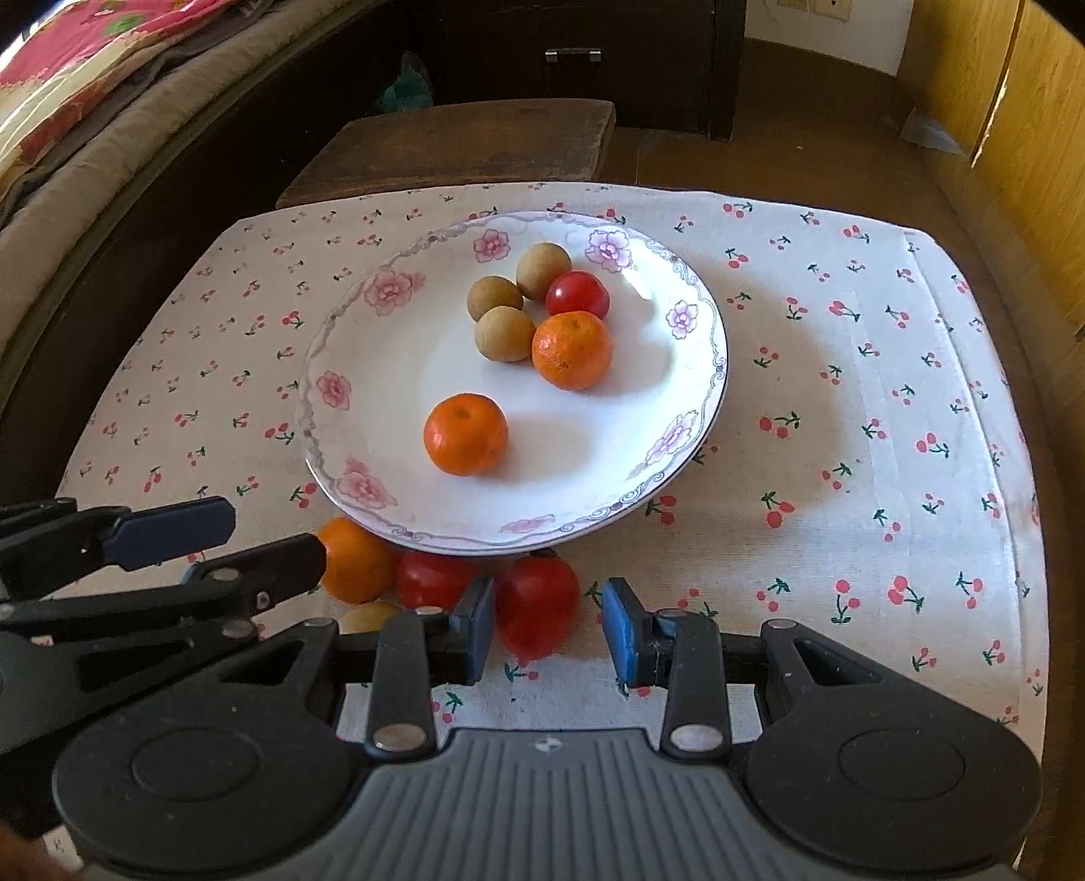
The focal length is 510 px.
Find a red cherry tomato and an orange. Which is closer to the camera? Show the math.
Red cherry tomato: at (427, 579), depth: about 16.4 cm
Orange: at (465, 432), depth: about 18.7 cm
Depths: 16.4 < 18.7
Closer: red cherry tomato
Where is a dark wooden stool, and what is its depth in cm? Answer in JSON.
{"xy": [548, 139], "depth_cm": 33.4}
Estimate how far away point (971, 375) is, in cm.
19.9
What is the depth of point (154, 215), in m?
0.302
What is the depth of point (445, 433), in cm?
18.8
